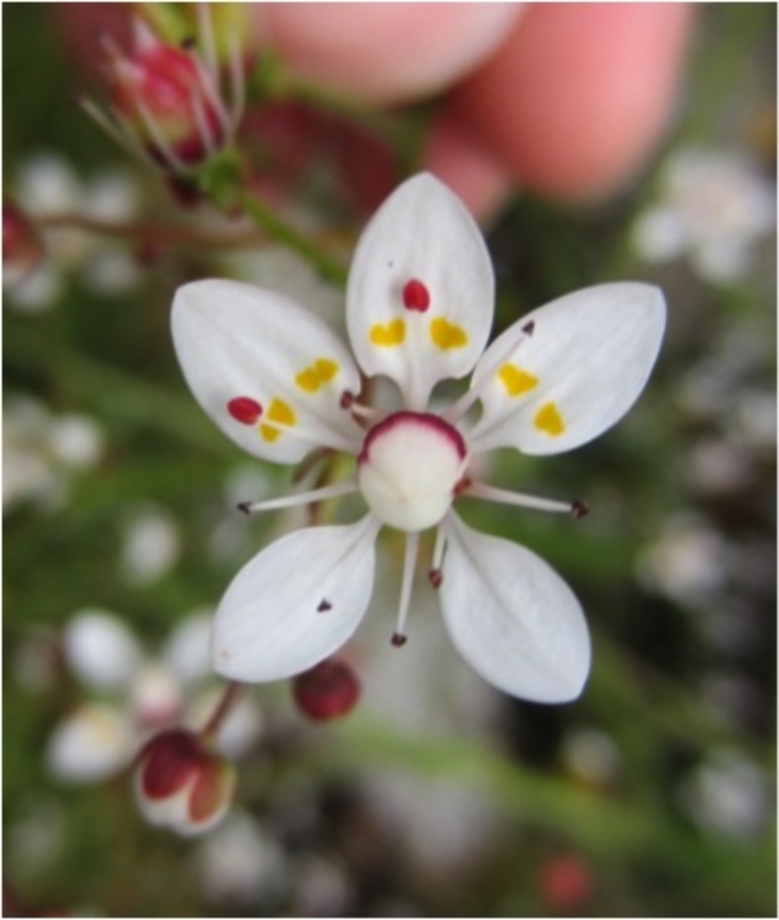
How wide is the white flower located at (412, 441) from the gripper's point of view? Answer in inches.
0.4
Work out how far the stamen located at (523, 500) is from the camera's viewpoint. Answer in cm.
5.1
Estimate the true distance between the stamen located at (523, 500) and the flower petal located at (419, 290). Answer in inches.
0.2
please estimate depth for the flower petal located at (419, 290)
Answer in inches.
2.0
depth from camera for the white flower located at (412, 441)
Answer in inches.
2.0
